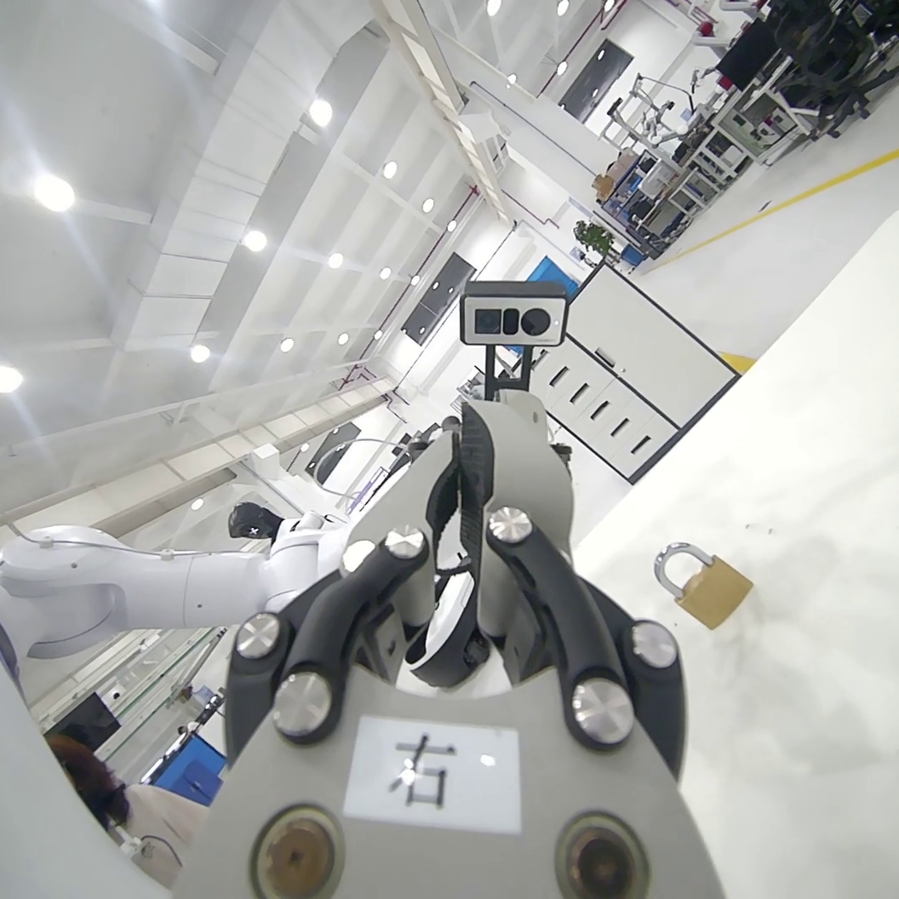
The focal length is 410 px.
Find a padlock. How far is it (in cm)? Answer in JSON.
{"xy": [702, 586], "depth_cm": 28.1}
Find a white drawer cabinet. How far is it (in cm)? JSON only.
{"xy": [637, 373], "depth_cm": 198.5}
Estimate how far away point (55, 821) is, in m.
0.263
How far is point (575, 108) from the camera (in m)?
5.800
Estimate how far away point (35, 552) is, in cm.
39.2
